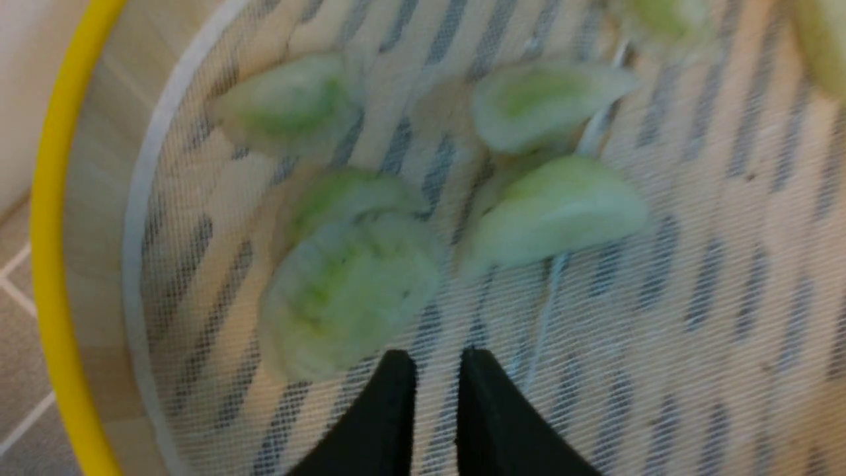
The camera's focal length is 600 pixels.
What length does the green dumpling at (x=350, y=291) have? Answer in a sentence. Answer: The length of the green dumpling at (x=350, y=291) is about 0.057 m.
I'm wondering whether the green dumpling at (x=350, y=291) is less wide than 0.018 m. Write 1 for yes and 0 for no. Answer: 0
